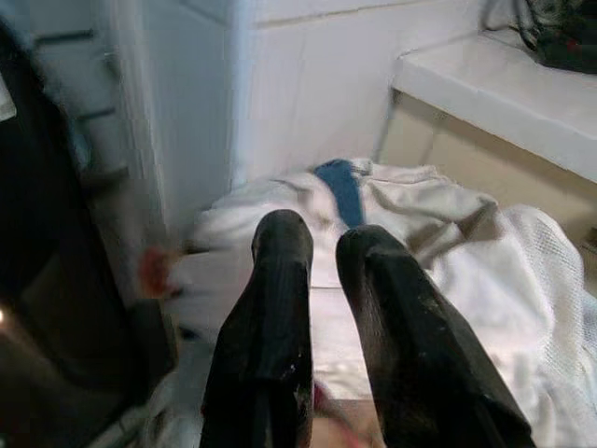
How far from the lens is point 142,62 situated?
1.062 feet

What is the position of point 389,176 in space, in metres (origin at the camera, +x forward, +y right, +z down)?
(0.340, 0.082, -0.039)

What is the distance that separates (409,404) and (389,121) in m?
0.380

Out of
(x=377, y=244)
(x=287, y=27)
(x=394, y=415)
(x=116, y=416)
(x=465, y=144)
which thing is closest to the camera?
(x=394, y=415)

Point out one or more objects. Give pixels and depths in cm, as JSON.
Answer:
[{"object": "blue garment", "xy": [341, 187], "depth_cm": 30.5}]

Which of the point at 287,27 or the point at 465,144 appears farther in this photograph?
the point at 465,144

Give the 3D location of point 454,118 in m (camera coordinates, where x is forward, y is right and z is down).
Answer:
(0.401, 0.167, -0.109)

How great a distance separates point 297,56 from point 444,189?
0.164m

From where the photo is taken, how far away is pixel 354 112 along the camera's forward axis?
35.7 centimetres

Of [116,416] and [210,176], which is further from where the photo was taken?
[116,416]

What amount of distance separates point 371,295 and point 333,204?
21.7 centimetres

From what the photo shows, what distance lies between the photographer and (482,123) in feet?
1.231

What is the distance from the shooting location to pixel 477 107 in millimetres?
377

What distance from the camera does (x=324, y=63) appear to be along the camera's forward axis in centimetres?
28.4

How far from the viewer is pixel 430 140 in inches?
17.09

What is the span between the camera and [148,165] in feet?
1.340

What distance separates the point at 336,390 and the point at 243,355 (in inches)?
6.00

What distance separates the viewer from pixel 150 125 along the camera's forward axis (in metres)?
0.370
